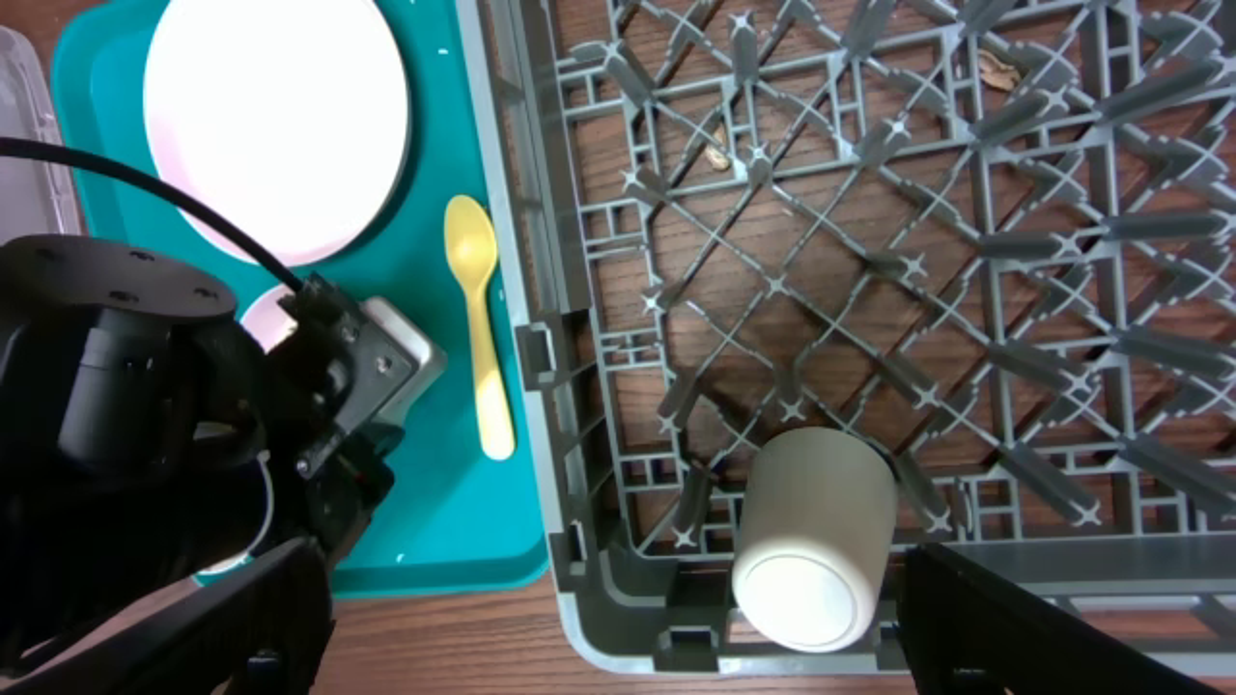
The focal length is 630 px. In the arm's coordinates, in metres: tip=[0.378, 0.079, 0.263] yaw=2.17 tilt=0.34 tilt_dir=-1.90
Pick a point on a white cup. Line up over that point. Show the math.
White cup: pixel (821, 485)
Where the gripper would land: (714, 337)
Gap right in the image ≈ 0.053 m
Gap up in the image ≈ -0.054 m
Image right, in the arm's axes = (cos(yaw), sin(yaw)) = (cos(2.17), sin(2.17)) = (-0.564, 0.826)
Image up, in the arm's axes = (-sin(yaw), cos(yaw)) = (-0.826, -0.564)
Move = gap right × image right + gap up × image up = 0.053 × (-0.564, 0.826) + (-0.054) × (-0.826, -0.564) = (0.015, 0.074) m
Goal = tip + move = (0.378, 0.079) + (0.015, 0.074) = (0.393, 0.153) m
Length of the move = √(0.015² + 0.074²) = 0.076 m
Lined up to begin with (within 0.02 m)? 0.076 ≥ 0.02, so no
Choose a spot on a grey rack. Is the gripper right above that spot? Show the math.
Grey rack: pixel (1105, 402)
Where the gripper would land: (714, 337)
Gap right in the image ≈ 0.190 m
Gap up in the image ≈ -0.025 m
Image right, in the arm's axes = (cos(yaw), sin(yaw)) = (cos(2.17), sin(2.17)) = (-0.564, 0.826)
Image up, in the arm's axes = (-sin(yaw), cos(yaw)) = (-0.826, -0.564)
Move = gap right × image right + gap up × image up = 0.190 × (-0.564, 0.826) + (-0.025) × (-0.826, -0.564) = (-0.087, 0.171) m
Goal = tip + move = (0.378, 0.079) + (-0.087, 0.171) = (0.291, 0.250) m
Length of the move = √((-0.087)² + 0.171²) = 0.192 m
Lined up (within 0.02 m)? 0.192 ≥ 0.02, so no
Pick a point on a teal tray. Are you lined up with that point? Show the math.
Teal tray: pixel (452, 539)
Where the gripper would land: (714, 337)
Gap right in the image ≈ -0.168 m
Gap up in the image ≈ -0.141 m
Image right, in the arm's axes = (cos(yaw), sin(yaw)) = (cos(2.17), sin(2.17)) = (-0.564, 0.826)
Image up, in the arm's axes = (-sin(yaw), cos(yaw)) = (-0.826, -0.564)
Move = gap right × image right + gap up × image up = -0.168 × (-0.564, 0.826) + (-0.141) × (-0.826, -0.564) = (0.211, -0.059) m
Goal = tip + move = (0.378, 0.079) + (0.211, -0.059) = (0.589, 0.020) m
Length of the move = √(0.211² + (-0.059)²) = 0.219 m
Lined up (within 0.02 m)? 0.219 ≥ 0.02, so no
